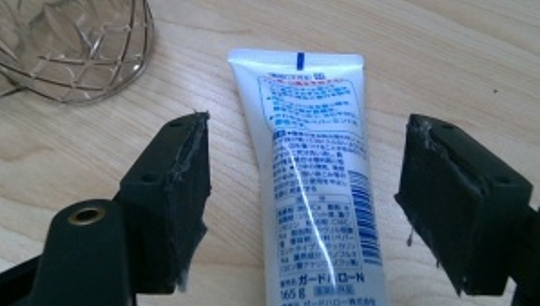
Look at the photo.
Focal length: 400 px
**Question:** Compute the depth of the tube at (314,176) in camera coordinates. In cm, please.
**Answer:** 13.1 centimeters

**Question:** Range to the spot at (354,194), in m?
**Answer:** 0.132 meters

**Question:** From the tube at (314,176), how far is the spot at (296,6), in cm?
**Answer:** 10.9 centimeters

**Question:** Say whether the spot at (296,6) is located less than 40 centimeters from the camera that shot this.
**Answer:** yes

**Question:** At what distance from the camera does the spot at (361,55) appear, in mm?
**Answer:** 189 millimeters

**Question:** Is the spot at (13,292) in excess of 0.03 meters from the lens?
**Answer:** yes

